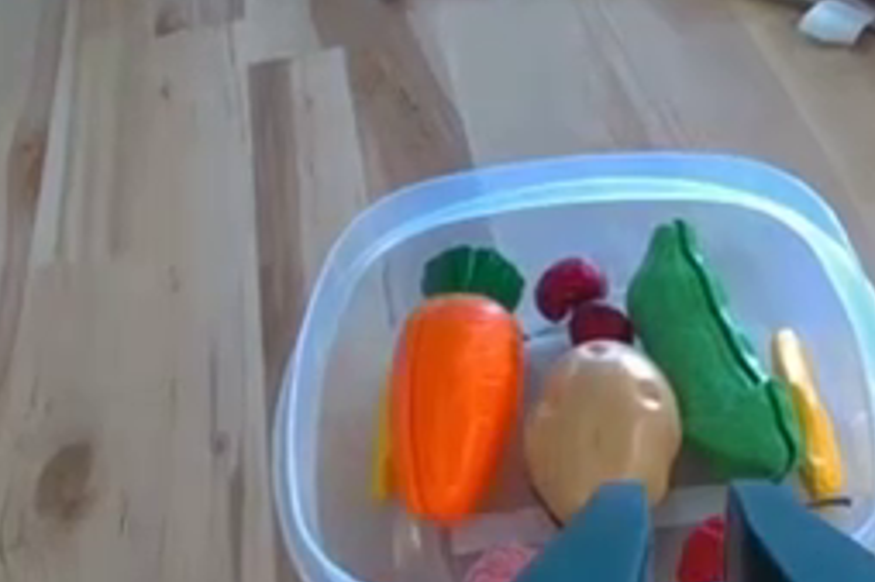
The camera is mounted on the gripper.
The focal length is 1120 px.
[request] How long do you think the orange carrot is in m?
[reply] Around 0.077 metres, longest side.
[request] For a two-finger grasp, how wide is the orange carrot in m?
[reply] Looks like 0.042 metres.
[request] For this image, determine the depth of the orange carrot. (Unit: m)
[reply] I'd say 0.347 metres.
